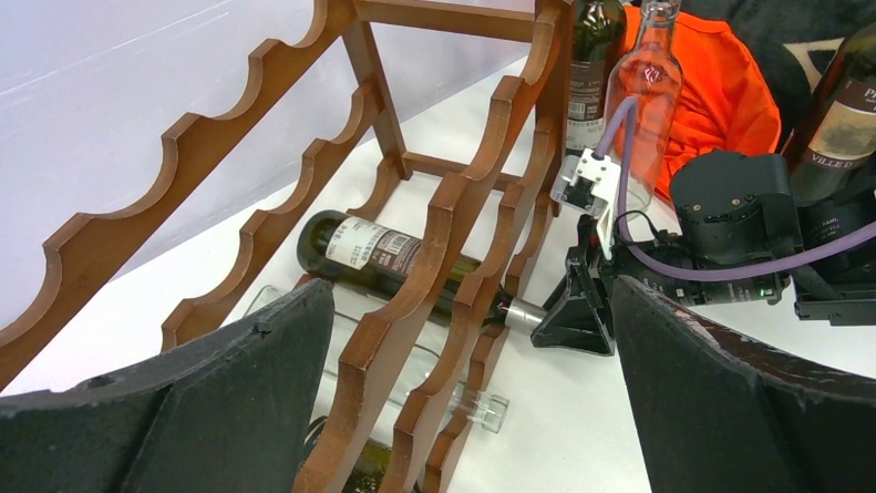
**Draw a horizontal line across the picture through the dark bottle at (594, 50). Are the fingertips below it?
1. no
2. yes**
2

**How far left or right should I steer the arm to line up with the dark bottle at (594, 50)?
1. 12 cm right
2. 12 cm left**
1

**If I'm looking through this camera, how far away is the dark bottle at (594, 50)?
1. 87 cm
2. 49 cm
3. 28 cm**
2

